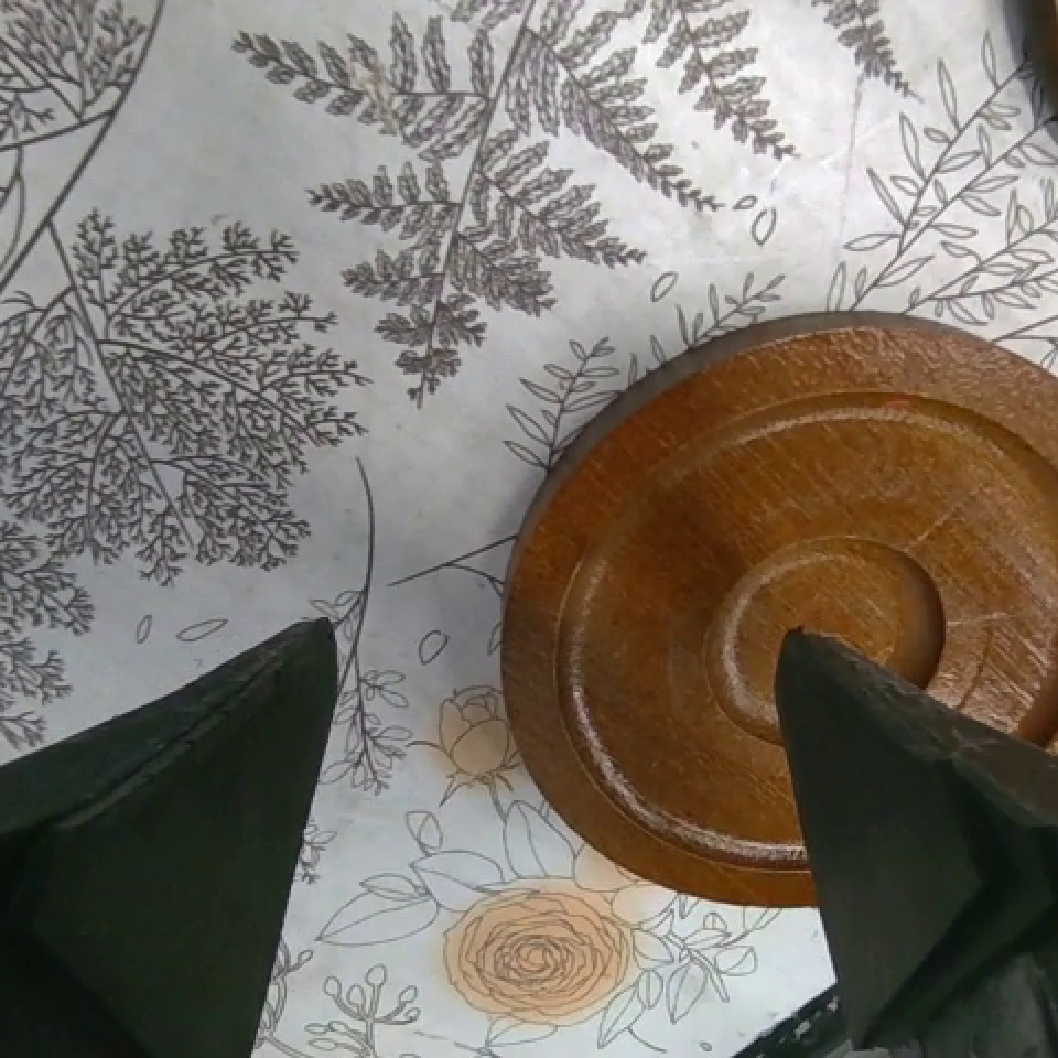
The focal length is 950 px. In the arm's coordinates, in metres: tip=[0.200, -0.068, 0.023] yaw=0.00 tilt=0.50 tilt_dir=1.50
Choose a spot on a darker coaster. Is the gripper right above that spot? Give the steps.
Darker coaster: pixel (854, 483)
Where the gripper would land: (554, 644)
Gap right in the picture: about 0.046 m
Gap up in the picture: about 0.027 m
Picture right, in the arm's axes = (cos(yaw), sin(yaw)) = (cos(0.00), sin(0.00)) = (1.000, 0.000)
Picture up, in the arm's axes = (-sin(yaw), cos(yaw)) = (0.000, 1.000)
Move = gap right * picture right + gap up * picture up = 0.046 * (1.000, 0.000) + 0.027 * (0.000, 1.000) = (0.046, 0.027) m
New position = tip + move = (0.200, -0.068) + (0.046, 0.027) = (0.246, -0.041) m
Length of the move = sqrt(0.046^2 + 0.027^2) = 0.053 m
Lined up (within 0.02 m)? 0.053 >= 0.02, so no
